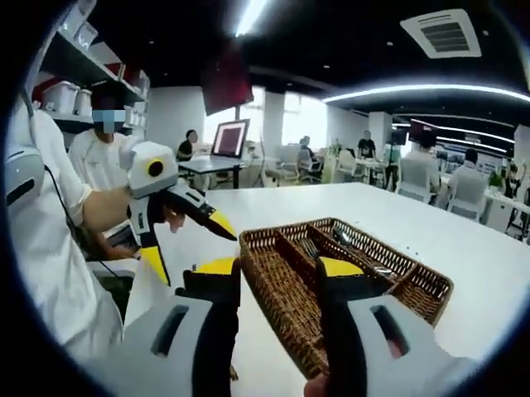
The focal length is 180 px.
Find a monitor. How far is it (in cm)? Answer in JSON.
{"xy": [229, 136], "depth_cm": 95.8}
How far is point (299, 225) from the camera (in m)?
0.39
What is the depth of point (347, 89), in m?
3.74
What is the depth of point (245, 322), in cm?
18.1
